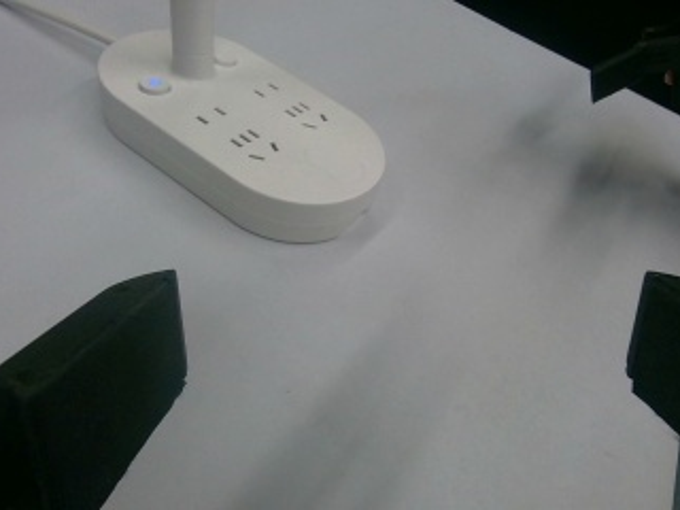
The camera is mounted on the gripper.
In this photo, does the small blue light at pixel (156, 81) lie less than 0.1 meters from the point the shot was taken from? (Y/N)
N.
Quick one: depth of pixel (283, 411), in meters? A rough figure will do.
The depth is 0.19 meters.
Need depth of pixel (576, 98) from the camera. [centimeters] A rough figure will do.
Estimated at 45 centimeters.
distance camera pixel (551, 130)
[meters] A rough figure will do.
It's 0.39 meters away.
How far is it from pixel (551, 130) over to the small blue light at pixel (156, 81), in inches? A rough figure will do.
Just about 12 inches.
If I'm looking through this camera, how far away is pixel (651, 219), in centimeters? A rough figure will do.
I'd say 34 centimeters.
